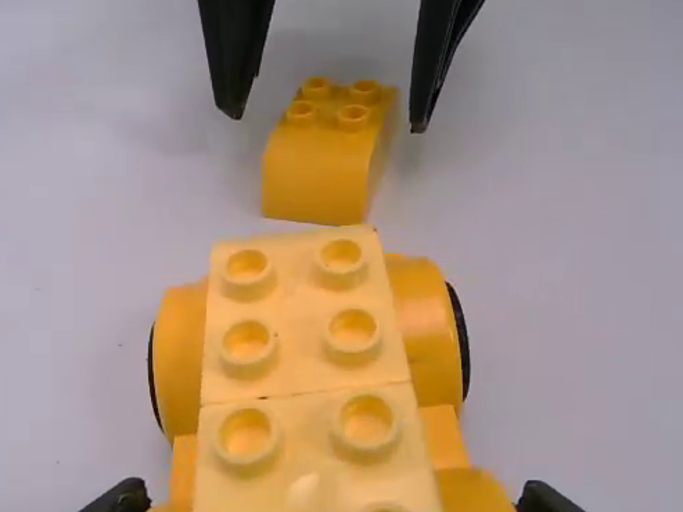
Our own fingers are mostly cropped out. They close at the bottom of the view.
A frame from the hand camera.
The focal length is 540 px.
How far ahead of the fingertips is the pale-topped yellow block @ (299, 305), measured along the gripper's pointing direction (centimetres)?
1.1 centimetres
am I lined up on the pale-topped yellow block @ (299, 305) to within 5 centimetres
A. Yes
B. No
A
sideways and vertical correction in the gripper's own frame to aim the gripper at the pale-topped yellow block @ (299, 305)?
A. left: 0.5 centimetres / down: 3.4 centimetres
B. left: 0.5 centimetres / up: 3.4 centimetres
B
